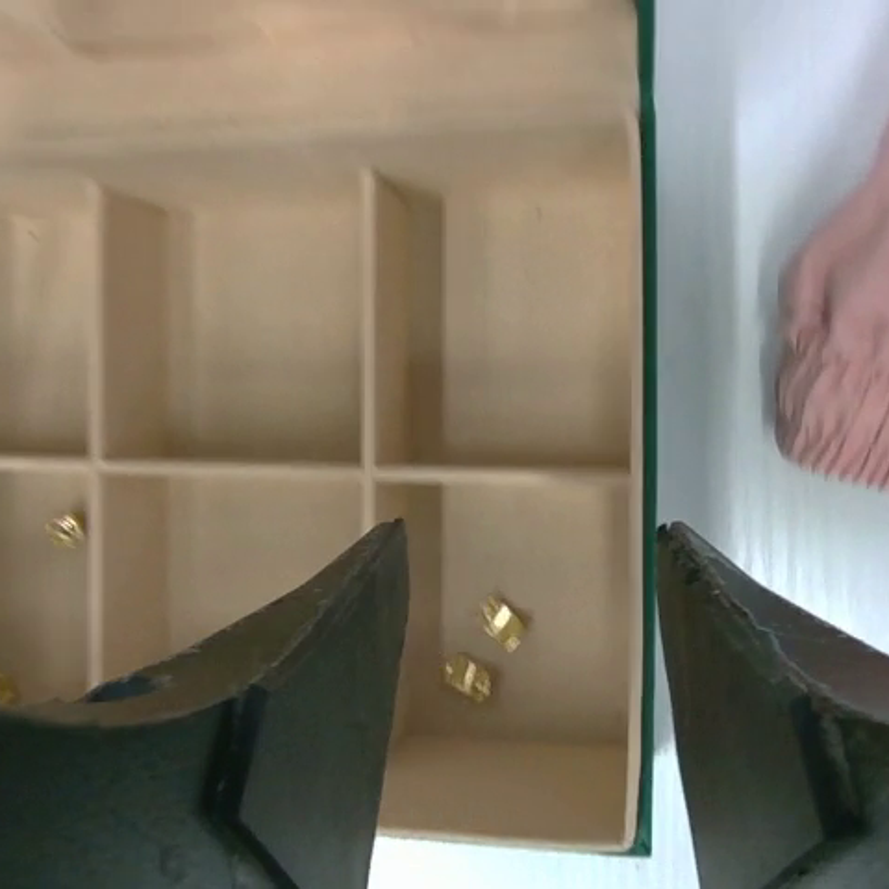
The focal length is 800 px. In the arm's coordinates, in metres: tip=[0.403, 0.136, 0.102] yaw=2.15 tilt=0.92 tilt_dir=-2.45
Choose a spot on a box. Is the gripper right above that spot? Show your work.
Box: at (212, 245)
Spot straight below the gripper: (575, 513)
Error right in the image ≈ -0.113 m
Error up in the image ≈ 0.082 m
Image right, in the arm's axes = (cos(yaw), sin(yaw)) = (cos(2.15), sin(2.15)) = (-0.547, 0.837)
Image up, in the arm's axes = (-sin(yaw), cos(yaw)) = (-0.837, -0.547)
Move = error right × image right + error up × image up = -0.113 × (-0.547, 0.837) + 0.082 × (-0.837, -0.547) = (-0.007, -0.139) m
Goal = tip + move = (0.403, 0.136) + (-0.007, -0.139) = (0.396, -0.003) m
Distance to move = √((-0.007)² + (-0.139)²) = 0.139 m
Lined up (within 0.02 m)? 0.139 ≥ 0.02, so no
